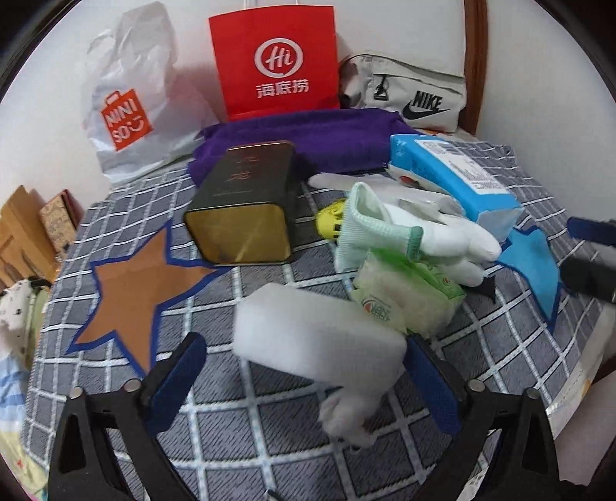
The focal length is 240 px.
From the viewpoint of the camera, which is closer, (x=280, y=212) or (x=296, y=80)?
(x=280, y=212)

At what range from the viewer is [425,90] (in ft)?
1.184

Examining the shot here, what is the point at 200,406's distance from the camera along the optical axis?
123mm

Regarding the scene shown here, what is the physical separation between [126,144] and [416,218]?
433 millimetres

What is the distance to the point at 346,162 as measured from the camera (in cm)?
26.8

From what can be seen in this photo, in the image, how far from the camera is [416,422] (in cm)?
11.1

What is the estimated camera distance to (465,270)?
14.1 cm

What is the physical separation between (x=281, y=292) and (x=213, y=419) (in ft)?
0.308

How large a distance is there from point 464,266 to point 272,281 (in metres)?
0.146

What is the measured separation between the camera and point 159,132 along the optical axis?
0.945 ft

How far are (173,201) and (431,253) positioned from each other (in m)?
0.302

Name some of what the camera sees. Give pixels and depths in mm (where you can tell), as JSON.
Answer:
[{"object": "white rectangular foam sponge", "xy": [320, 339], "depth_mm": 100}, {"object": "grey checked bedspread", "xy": [116, 385]}]

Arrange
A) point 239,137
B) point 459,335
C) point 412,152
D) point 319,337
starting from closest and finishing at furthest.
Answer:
point 319,337 → point 459,335 → point 412,152 → point 239,137

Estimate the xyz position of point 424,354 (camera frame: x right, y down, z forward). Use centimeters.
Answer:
(5.1, 3.6, 8.6)

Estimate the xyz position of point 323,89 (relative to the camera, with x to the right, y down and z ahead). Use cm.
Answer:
(3.9, -34.7, 36.4)

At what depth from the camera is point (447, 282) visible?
0.423 ft

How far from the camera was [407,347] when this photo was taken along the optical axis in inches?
3.94

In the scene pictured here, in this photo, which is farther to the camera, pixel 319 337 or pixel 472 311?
pixel 472 311
